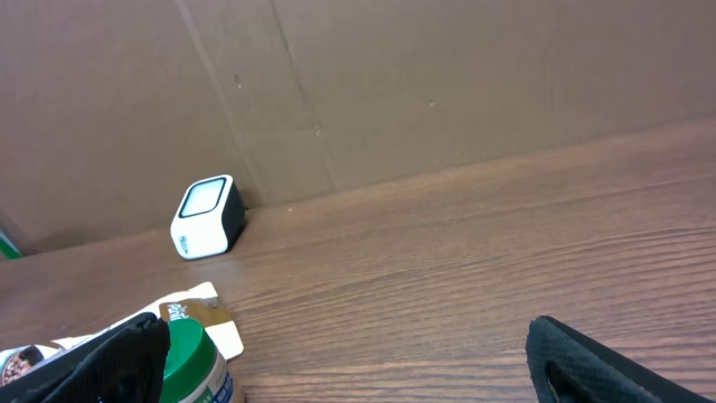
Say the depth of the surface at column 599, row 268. 33.0 centimeters.
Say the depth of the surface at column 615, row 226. 37.1 centimeters.
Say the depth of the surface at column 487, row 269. 37.1 centimeters.
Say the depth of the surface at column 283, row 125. 62.2 centimeters.
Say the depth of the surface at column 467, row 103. 56.2 centimeters.
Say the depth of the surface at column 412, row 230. 47.5 centimeters.
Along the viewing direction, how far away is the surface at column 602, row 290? 30.8 centimeters.
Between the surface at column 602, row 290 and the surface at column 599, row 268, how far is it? 2.9 centimeters.
